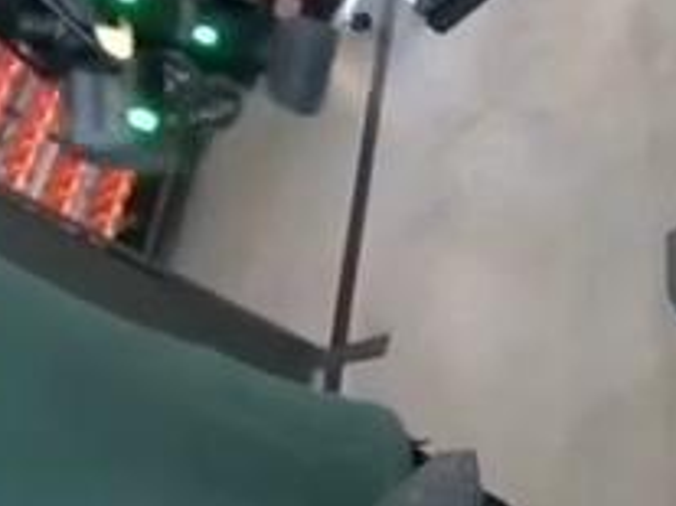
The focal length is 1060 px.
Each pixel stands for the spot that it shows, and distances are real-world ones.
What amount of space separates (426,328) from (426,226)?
0.324m

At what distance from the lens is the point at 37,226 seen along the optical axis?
7.393 ft

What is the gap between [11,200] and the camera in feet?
7.396

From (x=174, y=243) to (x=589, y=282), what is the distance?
2.229 meters

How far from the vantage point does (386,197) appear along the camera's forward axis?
285.0 cm

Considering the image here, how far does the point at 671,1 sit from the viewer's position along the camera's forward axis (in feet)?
7.299

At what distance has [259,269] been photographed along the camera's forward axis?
3262 millimetres

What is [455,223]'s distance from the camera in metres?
2.503

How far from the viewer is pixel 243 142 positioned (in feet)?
12.853

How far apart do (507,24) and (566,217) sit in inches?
32.72

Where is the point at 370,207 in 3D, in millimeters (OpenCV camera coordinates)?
(98, -120, 2888)

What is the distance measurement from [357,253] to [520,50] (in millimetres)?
673

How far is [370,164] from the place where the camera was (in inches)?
118.68

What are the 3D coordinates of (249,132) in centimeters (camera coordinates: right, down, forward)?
(-29.9, -42.8, 391.6)

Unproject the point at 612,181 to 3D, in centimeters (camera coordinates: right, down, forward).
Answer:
(55.4, -14.4, 208.3)

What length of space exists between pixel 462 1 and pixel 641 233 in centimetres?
113.3

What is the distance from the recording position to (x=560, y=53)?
2.496 m
